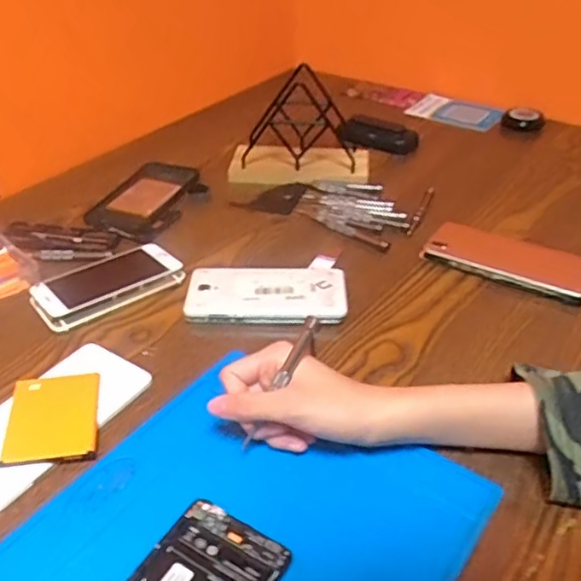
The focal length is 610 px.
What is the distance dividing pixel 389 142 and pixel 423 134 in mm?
59

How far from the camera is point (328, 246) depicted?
25.33 inches

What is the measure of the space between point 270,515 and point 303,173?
46.3 cm

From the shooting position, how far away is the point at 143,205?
27.15 inches

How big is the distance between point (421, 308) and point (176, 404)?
9.55 inches

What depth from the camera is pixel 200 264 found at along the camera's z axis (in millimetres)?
613

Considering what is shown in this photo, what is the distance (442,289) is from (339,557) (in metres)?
0.30

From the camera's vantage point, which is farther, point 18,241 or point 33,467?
point 18,241

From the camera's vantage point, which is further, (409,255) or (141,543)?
(409,255)

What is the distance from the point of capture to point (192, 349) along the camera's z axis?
51.6 cm

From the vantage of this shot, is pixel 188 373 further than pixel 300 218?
No

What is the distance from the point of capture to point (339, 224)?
67.4 centimetres

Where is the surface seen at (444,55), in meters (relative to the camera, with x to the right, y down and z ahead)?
(0.192, -0.293, 0.791)

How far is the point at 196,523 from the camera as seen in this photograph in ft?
1.21

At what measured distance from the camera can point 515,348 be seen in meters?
0.52

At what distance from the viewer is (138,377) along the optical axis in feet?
1.56

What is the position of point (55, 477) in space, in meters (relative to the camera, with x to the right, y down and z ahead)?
(-0.160, 0.127, 0.400)

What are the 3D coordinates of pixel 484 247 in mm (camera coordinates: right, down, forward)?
(191, -42, 618)

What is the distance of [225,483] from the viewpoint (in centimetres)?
39.4

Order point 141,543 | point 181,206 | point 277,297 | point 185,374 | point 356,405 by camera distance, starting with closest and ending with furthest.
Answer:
point 141,543, point 356,405, point 185,374, point 277,297, point 181,206

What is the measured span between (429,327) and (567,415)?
0.536 ft

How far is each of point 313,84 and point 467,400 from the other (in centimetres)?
46.3

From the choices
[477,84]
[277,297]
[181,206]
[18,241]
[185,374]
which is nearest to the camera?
[185,374]
